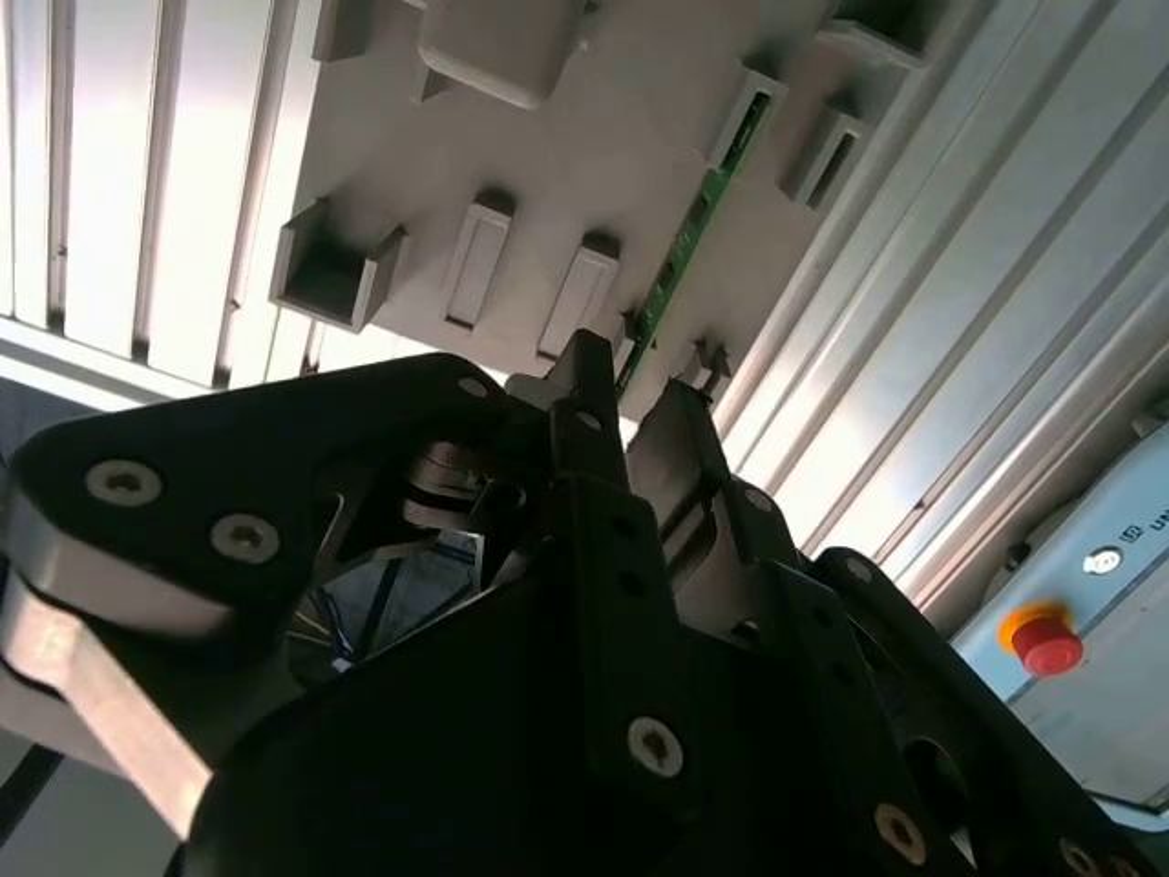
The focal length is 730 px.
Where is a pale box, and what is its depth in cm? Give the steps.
Pixel: (497, 37)
Opposite edges: (421, 53), (568, 53)
Size in the image = 568 - 421 = 147 px
Real size ≈ 3.1 cm
Depth = focal length · real size / size in the image = 730 · 3.1 / 147 = 15.4 cm
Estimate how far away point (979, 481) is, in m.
0.37
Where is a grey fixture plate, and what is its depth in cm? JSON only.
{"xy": [603, 165], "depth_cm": 29.0}
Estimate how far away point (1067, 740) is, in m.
0.43
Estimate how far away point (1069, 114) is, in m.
0.28
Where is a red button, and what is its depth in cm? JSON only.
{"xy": [1045, 644], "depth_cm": 34.8}
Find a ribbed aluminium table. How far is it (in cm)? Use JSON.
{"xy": [110, 183], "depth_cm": 30.9}
